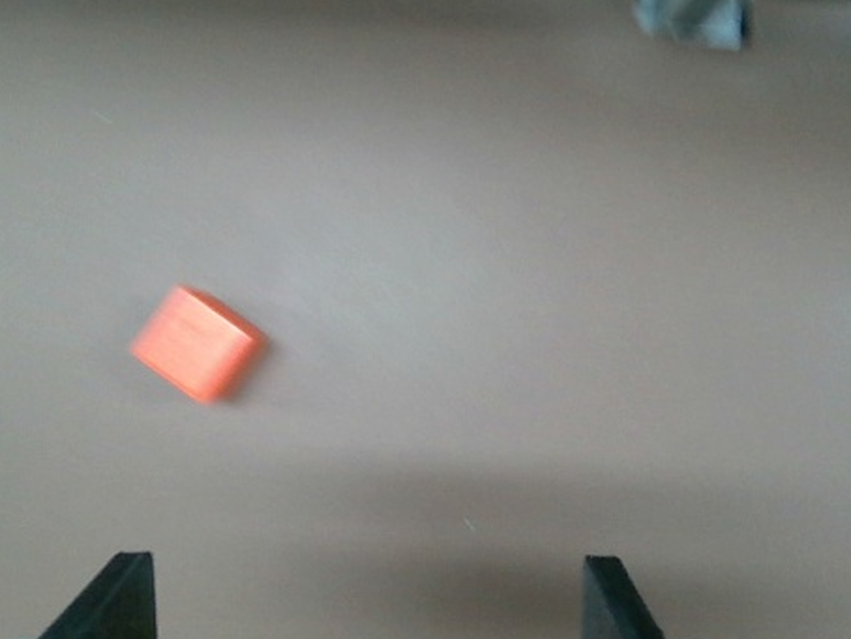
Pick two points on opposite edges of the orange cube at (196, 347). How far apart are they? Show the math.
Actual span ≈ 5.3 cm
Opposite edges: (172, 381), (226, 306)
Span in the image = sqrt((226 - 172)^2 + (381 - 306)^2) = 92 px
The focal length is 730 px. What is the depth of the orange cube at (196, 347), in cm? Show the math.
Depth = focal length * actual span / span in the image = 730 * 5.3 / 92 = 42.1 cm
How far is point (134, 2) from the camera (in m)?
0.482
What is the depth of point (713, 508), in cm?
46.0
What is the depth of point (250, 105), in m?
0.478
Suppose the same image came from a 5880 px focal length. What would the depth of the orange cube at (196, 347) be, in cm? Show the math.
Depth = focal length * actual span / span in the image = 5880 * 5.3 / 92 = 338.7 cm
